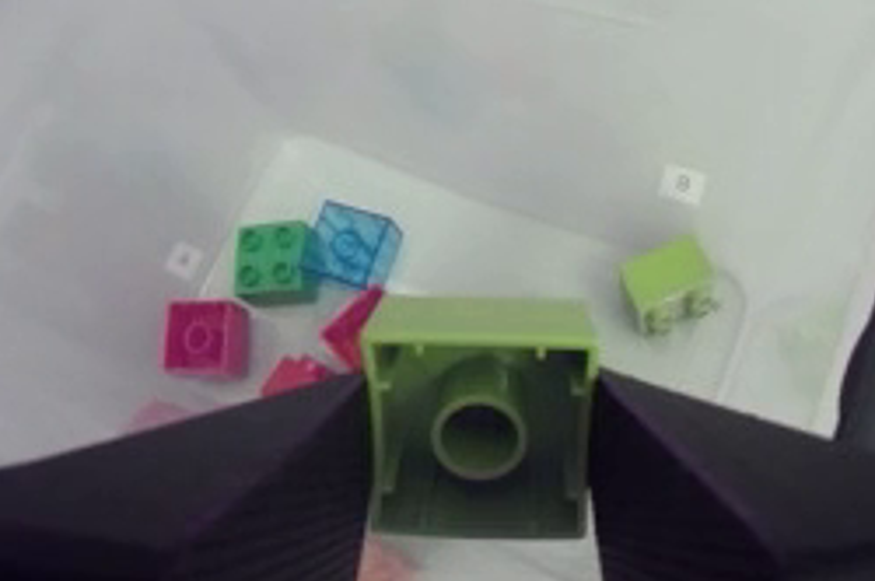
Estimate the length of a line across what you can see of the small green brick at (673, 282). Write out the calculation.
Physical size ≈ 3.3 cm
Opposite edges: (631, 304), (712, 263)
Size in the image = sqrt((712 - 631)^2 + (304 - 263)^2) = 91 px
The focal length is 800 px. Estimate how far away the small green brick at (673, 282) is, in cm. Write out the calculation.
Depth = focal length * physical size / size in the image = 800 * 3.3 / 91 = 29.0 cm
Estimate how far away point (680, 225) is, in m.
0.293
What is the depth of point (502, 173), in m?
0.319
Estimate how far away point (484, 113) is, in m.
0.286
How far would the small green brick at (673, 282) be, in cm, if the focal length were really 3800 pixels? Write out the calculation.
Depth = focal length * physical size / size in the image = 3800 * 3.3 / 91 = 137.8 cm
